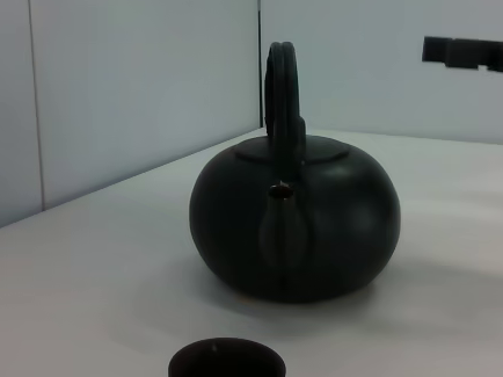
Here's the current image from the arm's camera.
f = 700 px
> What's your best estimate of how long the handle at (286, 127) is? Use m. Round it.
~0.09 m
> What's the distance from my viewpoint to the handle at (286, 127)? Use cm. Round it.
~43 cm
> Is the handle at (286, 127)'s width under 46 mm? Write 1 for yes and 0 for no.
1
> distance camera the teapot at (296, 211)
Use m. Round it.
~0.39 m
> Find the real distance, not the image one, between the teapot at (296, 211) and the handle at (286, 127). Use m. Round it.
~0.06 m
